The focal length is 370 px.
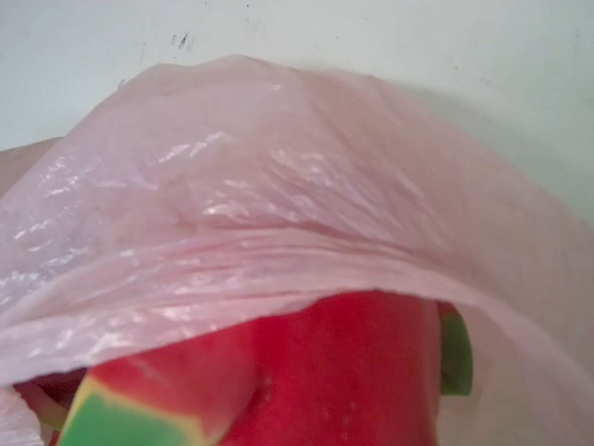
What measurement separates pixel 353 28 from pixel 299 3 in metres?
0.05

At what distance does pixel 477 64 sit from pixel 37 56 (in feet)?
1.21

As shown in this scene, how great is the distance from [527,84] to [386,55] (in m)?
0.10

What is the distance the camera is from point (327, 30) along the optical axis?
30.7cm

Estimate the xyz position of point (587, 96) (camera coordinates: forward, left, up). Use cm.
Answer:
(25.9, -18.8, 7.5)

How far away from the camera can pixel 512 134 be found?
0.26 m

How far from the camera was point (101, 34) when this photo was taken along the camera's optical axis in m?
0.34

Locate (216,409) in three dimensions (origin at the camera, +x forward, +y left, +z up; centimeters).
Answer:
(6.0, 1.4, -3.0)

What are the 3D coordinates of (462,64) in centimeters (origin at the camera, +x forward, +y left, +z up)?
(28.0, -11.6, 10.3)

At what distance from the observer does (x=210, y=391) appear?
0.06m

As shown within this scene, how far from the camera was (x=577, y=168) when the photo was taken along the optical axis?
241 millimetres

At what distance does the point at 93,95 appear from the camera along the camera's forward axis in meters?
0.31

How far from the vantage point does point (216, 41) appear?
0.32 meters

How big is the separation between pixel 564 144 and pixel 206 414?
0.895ft

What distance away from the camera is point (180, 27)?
0.33 m

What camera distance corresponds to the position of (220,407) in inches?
2.36

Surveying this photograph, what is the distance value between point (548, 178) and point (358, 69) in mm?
144

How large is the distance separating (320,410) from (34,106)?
1.200 ft
